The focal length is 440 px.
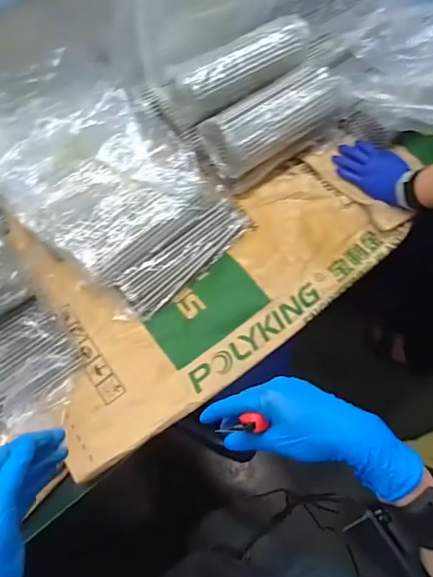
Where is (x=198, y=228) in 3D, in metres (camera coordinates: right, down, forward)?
(-0.033, -0.106, 0.741)

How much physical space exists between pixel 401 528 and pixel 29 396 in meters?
0.48

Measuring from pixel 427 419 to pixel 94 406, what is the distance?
3.635ft

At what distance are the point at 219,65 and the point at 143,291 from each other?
0.40 m

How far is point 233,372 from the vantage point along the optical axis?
669 mm

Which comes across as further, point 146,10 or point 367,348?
point 367,348

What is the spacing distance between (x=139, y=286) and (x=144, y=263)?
3.9cm

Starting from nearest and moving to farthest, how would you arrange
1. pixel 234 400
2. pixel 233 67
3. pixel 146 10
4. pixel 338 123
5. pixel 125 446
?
pixel 234 400, pixel 125 446, pixel 146 10, pixel 233 67, pixel 338 123

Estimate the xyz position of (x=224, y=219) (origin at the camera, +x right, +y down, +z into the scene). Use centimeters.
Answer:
(1.1, -12.2, 74.9)

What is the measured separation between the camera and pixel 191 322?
0.71 metres

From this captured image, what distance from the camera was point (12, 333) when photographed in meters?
0.63

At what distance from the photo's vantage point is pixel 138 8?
654mm

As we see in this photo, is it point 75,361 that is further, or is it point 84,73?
point 84,73

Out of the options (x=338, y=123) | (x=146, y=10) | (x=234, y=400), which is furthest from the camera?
(x=338, y=123)

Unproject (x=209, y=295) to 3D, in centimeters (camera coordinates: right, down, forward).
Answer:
(-1.5, 0.7, 72.1)

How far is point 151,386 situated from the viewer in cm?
66.2

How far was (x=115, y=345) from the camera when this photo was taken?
2.265ft

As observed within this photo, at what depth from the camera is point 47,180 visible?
689 mm

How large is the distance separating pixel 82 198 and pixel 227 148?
0.25m

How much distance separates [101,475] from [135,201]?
398mm

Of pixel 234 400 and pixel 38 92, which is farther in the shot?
pixel 38 92

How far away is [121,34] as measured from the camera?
68.8 centimetres

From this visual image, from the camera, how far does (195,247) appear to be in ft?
2.37
